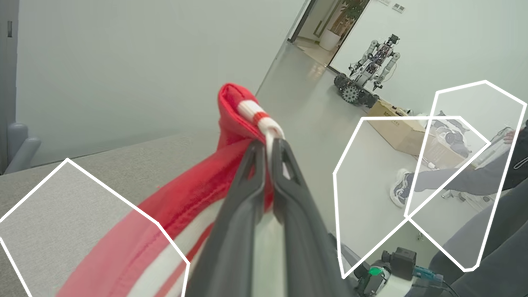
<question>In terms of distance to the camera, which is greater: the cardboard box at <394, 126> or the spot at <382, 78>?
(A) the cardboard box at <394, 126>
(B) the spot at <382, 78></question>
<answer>B</answer>
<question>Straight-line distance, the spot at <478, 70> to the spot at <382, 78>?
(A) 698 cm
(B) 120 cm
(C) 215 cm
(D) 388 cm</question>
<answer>B</answer>
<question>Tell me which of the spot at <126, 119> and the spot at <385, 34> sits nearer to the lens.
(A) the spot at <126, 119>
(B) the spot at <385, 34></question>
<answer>A</answer>
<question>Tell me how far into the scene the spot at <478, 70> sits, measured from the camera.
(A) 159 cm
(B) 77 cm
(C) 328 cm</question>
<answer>C</answer>
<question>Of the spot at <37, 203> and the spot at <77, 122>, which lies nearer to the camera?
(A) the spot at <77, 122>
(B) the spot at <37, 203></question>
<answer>B</answer>
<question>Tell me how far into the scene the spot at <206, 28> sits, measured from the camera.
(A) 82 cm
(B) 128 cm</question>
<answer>A</answer>
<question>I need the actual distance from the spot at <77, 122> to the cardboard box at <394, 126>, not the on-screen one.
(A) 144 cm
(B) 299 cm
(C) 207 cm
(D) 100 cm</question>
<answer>B</answer>
